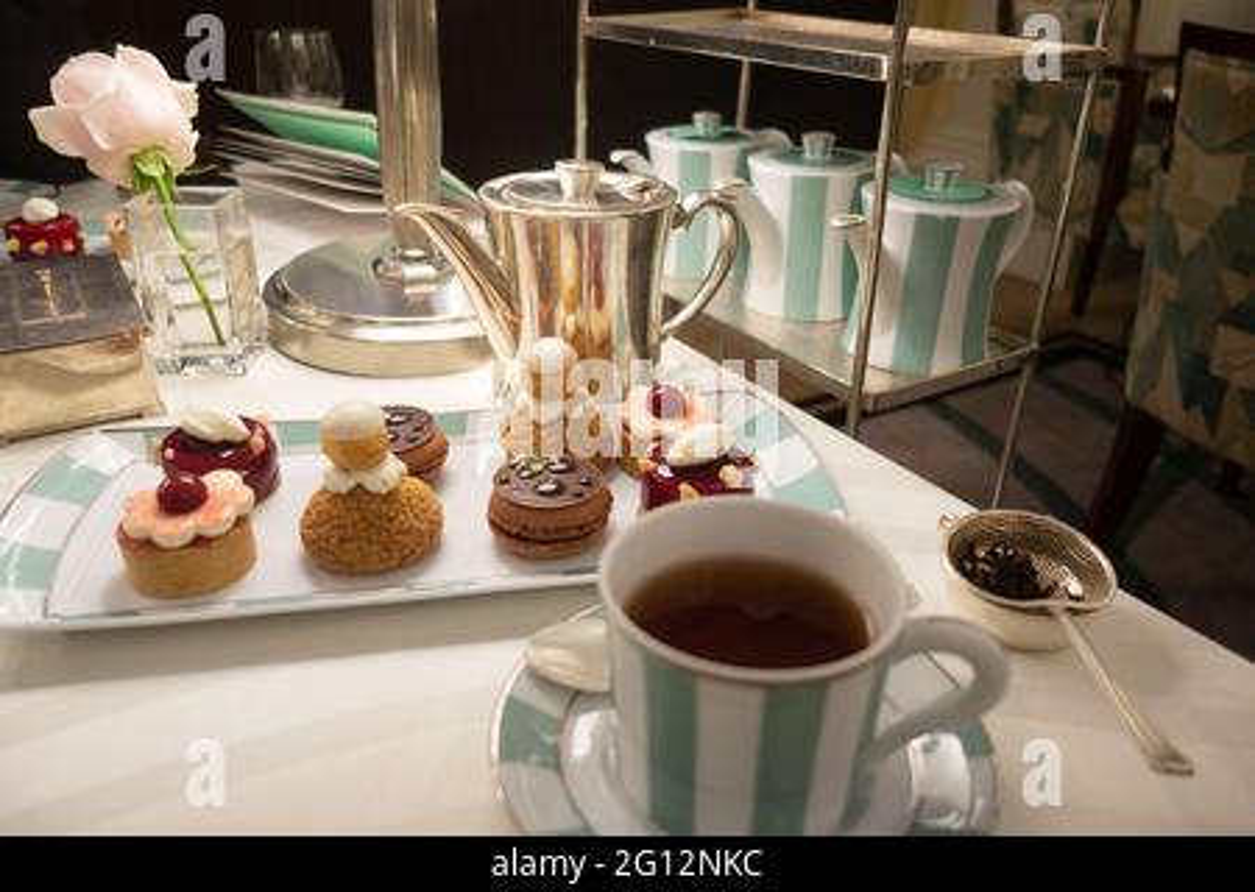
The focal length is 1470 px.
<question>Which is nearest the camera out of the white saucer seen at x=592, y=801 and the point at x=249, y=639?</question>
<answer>the white saucer seen at x=592, y=801</answer>
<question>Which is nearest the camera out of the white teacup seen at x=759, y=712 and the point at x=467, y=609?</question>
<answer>the white teacup seen at x=759, y=712</answer>
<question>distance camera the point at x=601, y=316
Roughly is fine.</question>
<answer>62 centimetres</answer>
